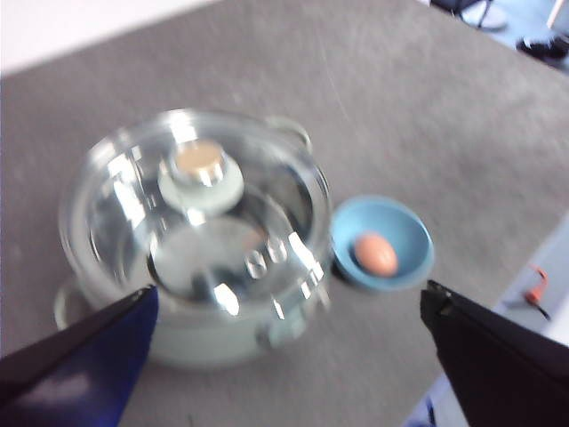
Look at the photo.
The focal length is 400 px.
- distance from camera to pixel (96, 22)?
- 73.5 centimeters
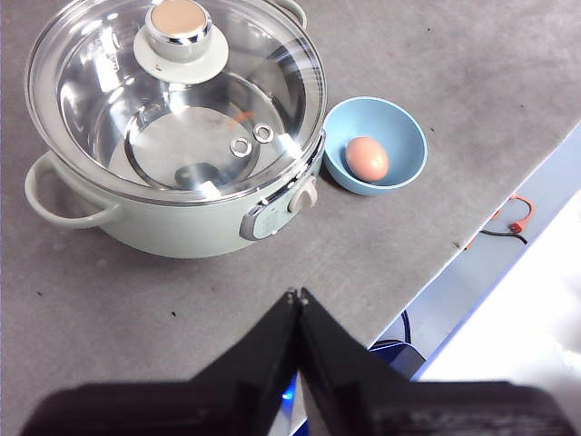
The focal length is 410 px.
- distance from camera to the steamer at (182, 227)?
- 32.8 centimeters
